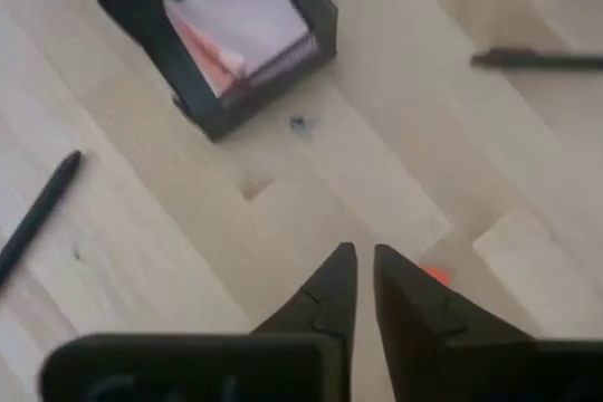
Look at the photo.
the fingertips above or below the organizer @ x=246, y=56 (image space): below
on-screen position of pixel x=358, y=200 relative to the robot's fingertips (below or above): above
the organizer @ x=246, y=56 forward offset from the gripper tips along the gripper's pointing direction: 14.8 cm
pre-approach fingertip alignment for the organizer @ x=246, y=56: left 6.2 cm / up 6.1 cm
